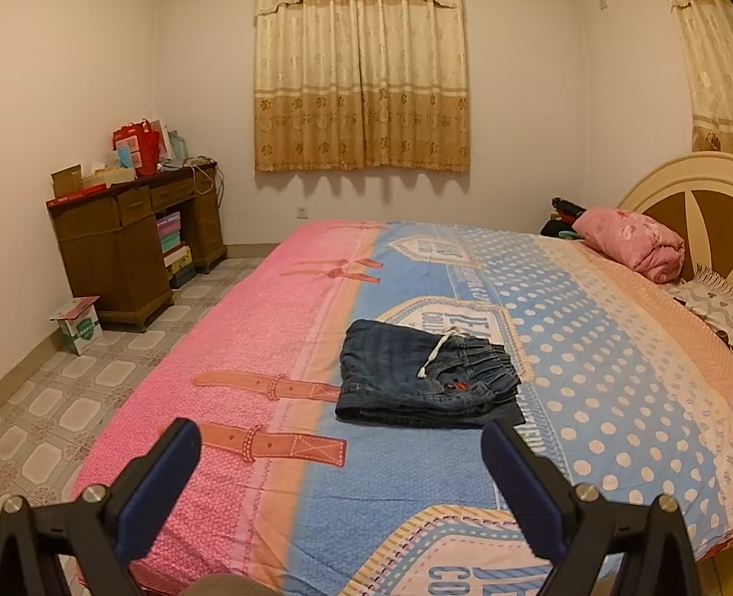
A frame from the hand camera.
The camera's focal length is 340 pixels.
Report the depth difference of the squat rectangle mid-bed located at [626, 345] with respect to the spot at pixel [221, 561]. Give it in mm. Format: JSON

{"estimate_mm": 418}

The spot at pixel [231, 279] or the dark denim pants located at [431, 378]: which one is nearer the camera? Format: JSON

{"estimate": "dark denim pants located at [431, 378]"}

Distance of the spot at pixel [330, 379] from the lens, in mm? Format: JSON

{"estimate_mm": 556}

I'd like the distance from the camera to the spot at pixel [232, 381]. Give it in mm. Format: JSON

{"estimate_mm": 521}

